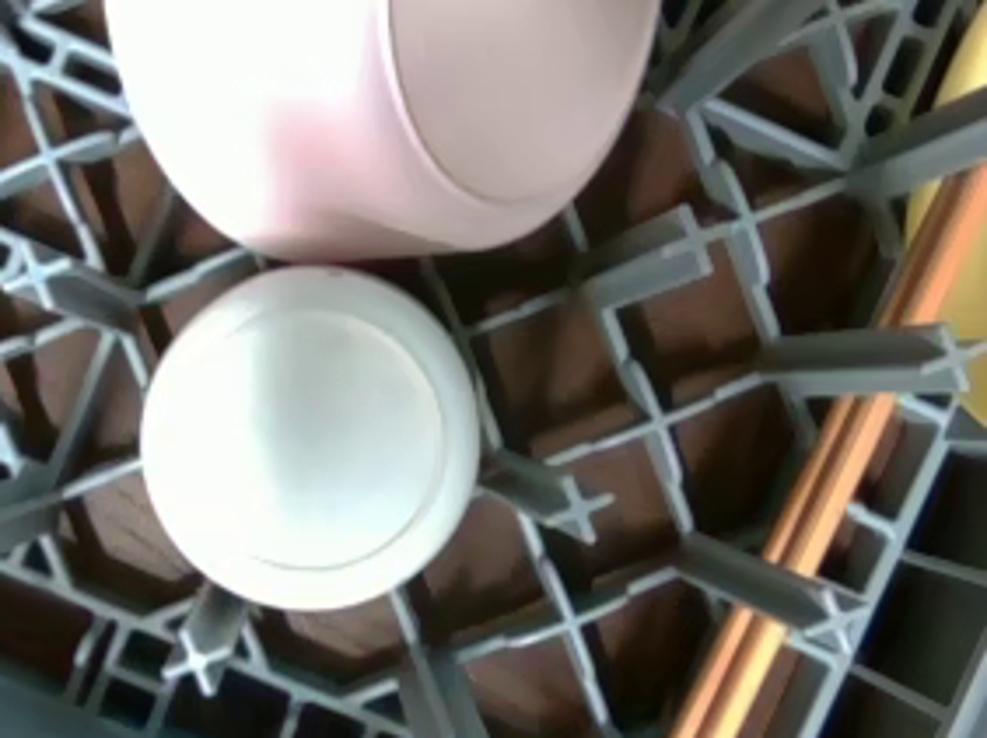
Is the cream cup's width under 30 mm? (Y/N) -> N
Not the pixel distance, the real one: how far is the cream cup near (313, 435) from the white bowl near (397, 8)? -> Around 70 mm, point to point.
Can you tell how far the white bowl is from the camera? -> Its depth is about 180 mm.
Estimate the camera's range to the cream cup. -> 192 mm.
